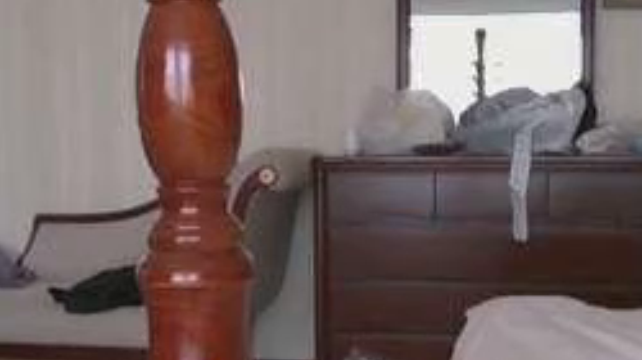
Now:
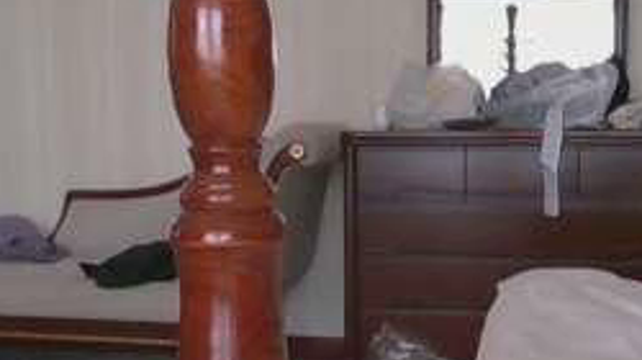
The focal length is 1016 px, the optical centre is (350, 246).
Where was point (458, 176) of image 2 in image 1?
[427, 200]
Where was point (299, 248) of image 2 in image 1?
[268, 275]
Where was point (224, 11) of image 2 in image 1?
[192, 54]
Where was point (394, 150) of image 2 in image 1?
[363, 175]
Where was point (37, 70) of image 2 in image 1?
[6, 94]
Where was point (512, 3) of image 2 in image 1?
[481, 27]
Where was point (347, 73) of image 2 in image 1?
[318, 97]
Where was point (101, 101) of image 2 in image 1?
[70, 125]
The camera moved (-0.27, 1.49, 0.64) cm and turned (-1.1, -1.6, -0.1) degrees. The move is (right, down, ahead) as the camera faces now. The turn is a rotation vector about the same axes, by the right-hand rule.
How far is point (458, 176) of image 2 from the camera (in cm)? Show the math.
Match in image 1: (427, 200)
Lens distortion: small
Corrected for the turn = (427, 200) rotated by (1.1, 1.6, 0.1) degrees = (456, 180)
Disparity in y = 180 − 176 = 4 px, too small to triangulate
Depth ≈ 327.1 cm
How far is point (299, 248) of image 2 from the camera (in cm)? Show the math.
Match in image 1: (268, 275)
Lens distortion: small
Corrected for the turn = (268, 275) rotated by (1.1, 1.6, 0.1) degrees = (296, 255)
Disparity in y = 255 − 248 = 7 px, too small to triangulate
Depth ≈ 358.9 cm
